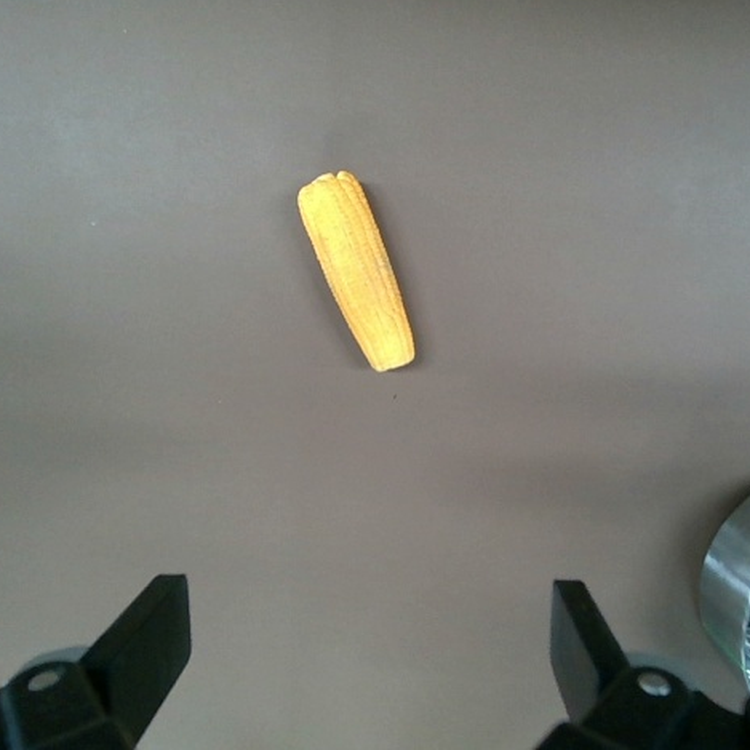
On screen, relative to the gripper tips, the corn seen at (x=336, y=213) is higher.
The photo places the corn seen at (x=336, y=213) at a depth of 450 millimeters.
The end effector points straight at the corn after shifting 45 millimeters left and 139 millimeters up.
